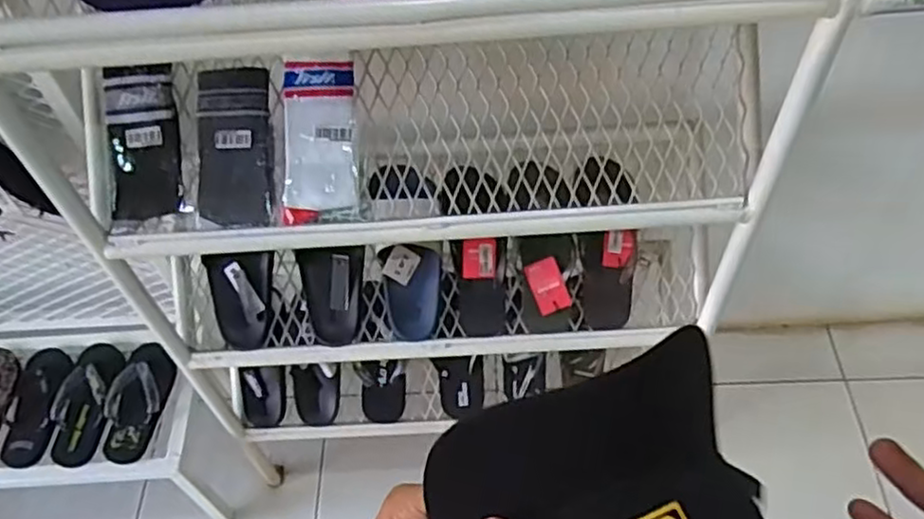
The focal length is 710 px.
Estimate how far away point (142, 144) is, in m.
0.886
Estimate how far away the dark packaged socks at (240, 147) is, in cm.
89.0
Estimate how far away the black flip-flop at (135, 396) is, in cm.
136.1
